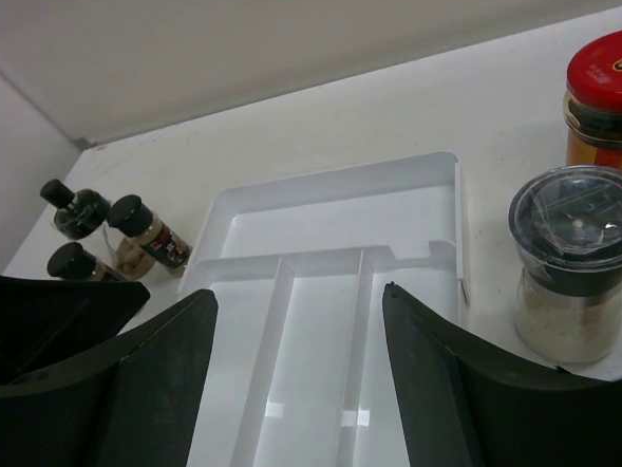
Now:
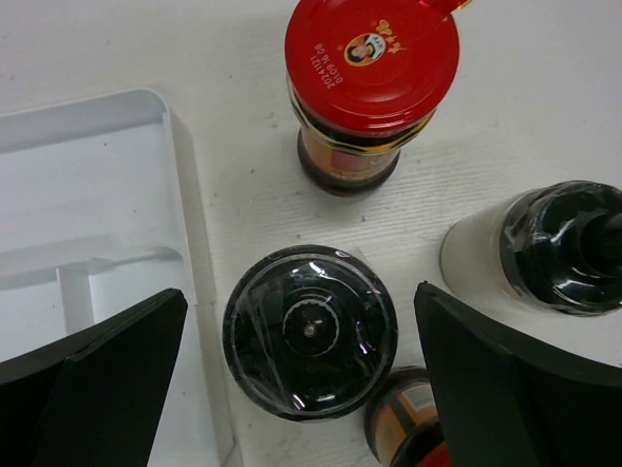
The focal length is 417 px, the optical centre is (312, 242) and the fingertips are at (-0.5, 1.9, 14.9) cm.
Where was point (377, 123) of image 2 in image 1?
out of view
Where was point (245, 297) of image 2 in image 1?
[529, 191]
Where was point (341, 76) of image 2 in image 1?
[610, 77]
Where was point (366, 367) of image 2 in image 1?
out of view
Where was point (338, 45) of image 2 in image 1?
[607, 63]
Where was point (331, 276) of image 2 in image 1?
[599, 179]
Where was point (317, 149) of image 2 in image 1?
[581, 156]
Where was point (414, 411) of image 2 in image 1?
out of view
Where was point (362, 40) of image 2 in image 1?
out of view
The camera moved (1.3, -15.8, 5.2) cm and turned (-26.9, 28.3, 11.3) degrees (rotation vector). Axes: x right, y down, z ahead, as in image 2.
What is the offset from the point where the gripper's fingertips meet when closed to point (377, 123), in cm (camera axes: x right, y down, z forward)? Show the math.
In image 1: out of view, so can't triangulate
Depth ≈ 15.3 cm
Right of the camera = (x − centre x) × depth / focal length = (377 − 312) × 15.3 / 417 = 2.4 cm
Down from the camera = (y − centre y) × depth / focal length = (123 − 242) × 15.3 / 417 = -4.4 cm
Offset = (right, down, depth) − fingertips = (2.4, -4.4, 15.3) − (-0.5, 1.9, 14.9) = (2.9, -6.3, 0.4) cm
Would closing now pinch that exact spot? no
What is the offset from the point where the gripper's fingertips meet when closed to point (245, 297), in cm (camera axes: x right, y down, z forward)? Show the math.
In image 1: (529, 191)
Lens distortion: small
Without the rotation = (529, 191) rotated by (26.9, -28.3, -11.3) degrees = (287, -46)
Disparity in y = -46 − 297 = -343 px
Pixels from centre = -46 − 242 = -288 px
Depth = (focal length × move down − pixels from centre × move ahead) / disparity = (417 × (-15.8) − (-288) × 5.2) / (-343) = (-6588.6 − (-1497.6)) / (-343) = -5091 / (-343) = 14.8 cm
Right of the camera = (x − centre x) × depth / focal length = (245 − 312) × 14.8 / 417 = -2.4 cm
Down from the camera = (y − centre y) × depth / focal length = (297 − 242) × 14.8 / 417 = 2.0 cm
Offset = (right, down, depth) − fingertips = (-2.4, 2.0, 14.8) − (-0.5, 1.9, 14.9) = (-1.9, 0.1, -0.1) cm
Would closing now pinch that exact spot? yes
